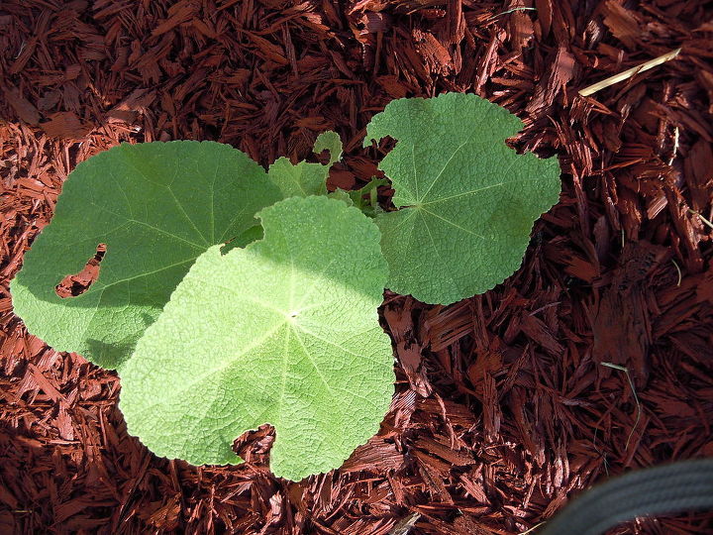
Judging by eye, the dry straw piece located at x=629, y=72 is 35cm from the camera.
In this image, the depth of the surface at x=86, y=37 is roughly 43cm.
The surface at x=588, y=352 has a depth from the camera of 38cm.
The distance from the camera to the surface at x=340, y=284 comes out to 32cm.
